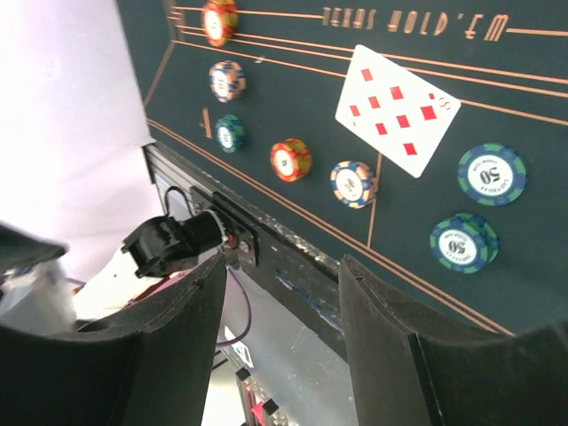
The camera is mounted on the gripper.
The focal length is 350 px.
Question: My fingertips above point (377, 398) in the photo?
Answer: Yes.

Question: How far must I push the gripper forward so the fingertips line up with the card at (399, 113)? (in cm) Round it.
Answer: 14 cm forward.

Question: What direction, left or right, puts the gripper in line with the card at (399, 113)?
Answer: right

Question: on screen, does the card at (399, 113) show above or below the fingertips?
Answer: Above.

